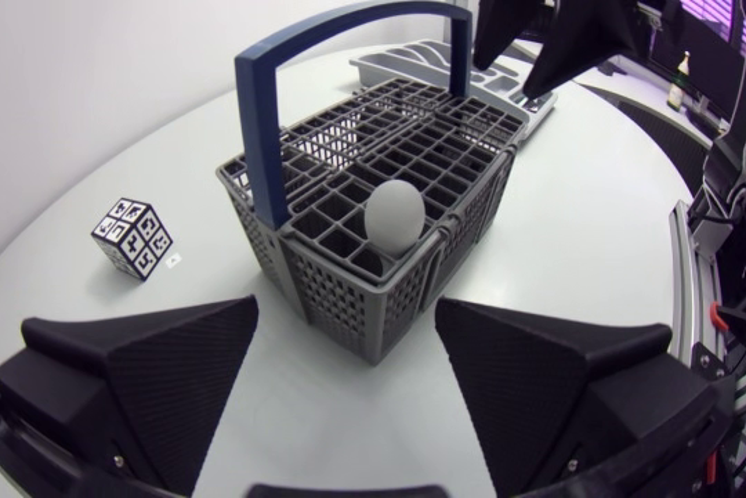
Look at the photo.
Input: is the white spoon thinner than 3 in across
Answer yes or no.
Output: yes
Input: From where the camera stands, is the cube or the white spoon closer?
Output: white spoon
